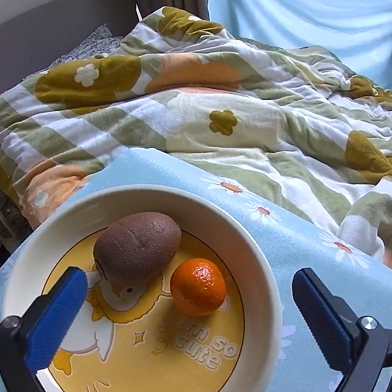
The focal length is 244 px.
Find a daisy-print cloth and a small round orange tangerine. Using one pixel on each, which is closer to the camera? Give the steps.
Daisy-print cloth: at (326, 248), depth ≈ 18.5 cm
Small round orange tangerine: at (197, 286), depth ≈ 13.7 cm
Comparison: 13.7 < 18.5
Closer to the camera: small round orange tangerine
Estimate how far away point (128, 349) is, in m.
0.14
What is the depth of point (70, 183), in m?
0.53
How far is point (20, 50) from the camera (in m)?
0.70
